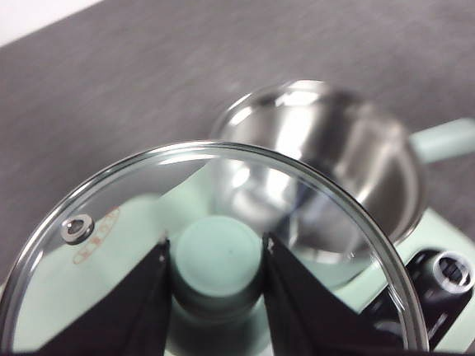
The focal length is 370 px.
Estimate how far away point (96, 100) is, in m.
0.49
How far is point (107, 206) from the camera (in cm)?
16.6
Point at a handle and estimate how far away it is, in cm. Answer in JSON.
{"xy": [450, 139], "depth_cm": 32.1}
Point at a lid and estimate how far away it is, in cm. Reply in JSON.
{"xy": [175, 191], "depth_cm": 17.4}
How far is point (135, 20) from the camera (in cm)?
58.6
